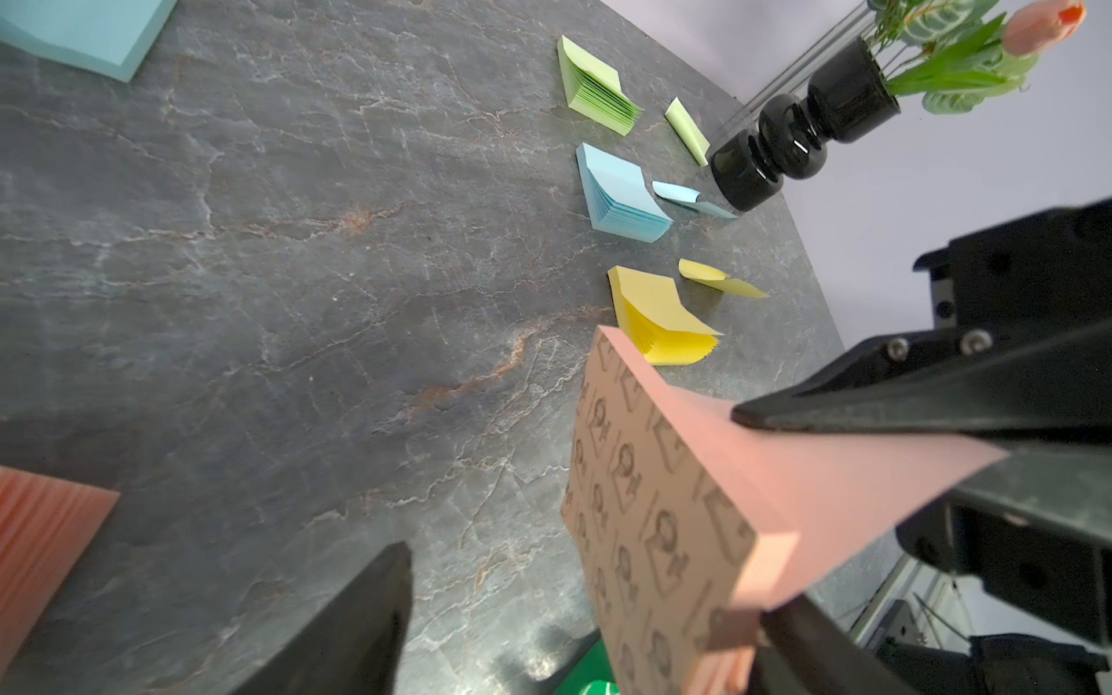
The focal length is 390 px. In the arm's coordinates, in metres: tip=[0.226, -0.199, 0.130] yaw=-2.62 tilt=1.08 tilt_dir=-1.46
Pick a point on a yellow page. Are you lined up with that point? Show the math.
Yellow page: pixel (723, 282)
Where the gripper would land if lowered straight down: (413, 560)
Offset right in the image ≈ 0.280 m
Offset up in the image ≈ 0.244 m
Image right, in the arm's axes = (cos(yaw), sin(yaw)) = (cos(-2.62), sin(-2.62)) = (-0.867, -0.498)
Image up, in the arm's axes = (-sin(yaw), cos(yaw)) = (0.498, -0.867)
Move = offset right × image right + offset up × image up = 0.280 × (-0.867, -0.498) + 0.244 × (0.498, -0.867) = (-0.121, -0.351) m
New position = tip + move = (0.226, -0.199) + (-0.121, -0.351) = (0.105, -0.550) m
Distance to move = √((-0.121)² + (-0.351)²) = 0.371 m
Lined up (within 0.02 m)? 0.371 ≥ 0.02, so no
